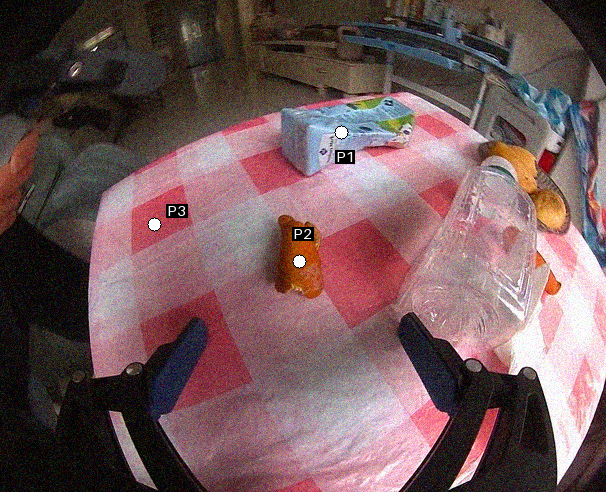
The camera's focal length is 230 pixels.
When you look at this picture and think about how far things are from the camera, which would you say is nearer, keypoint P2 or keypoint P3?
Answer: Keypoint P2 sits closer.
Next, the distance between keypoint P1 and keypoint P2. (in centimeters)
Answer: The distance is about 9.4 cm.
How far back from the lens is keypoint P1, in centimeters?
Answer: Maybe 14.0 cm.
